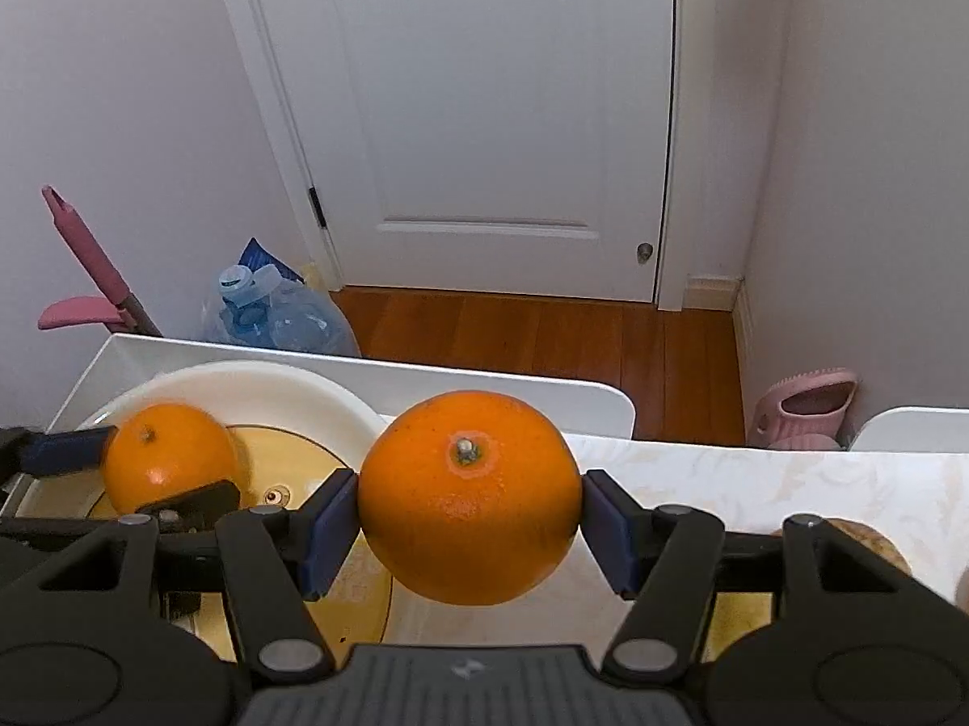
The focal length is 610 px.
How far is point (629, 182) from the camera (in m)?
1.142
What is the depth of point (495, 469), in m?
0.123
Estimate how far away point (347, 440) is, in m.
0.254
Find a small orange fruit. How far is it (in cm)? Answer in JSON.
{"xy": [468, 488], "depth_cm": 12.1}
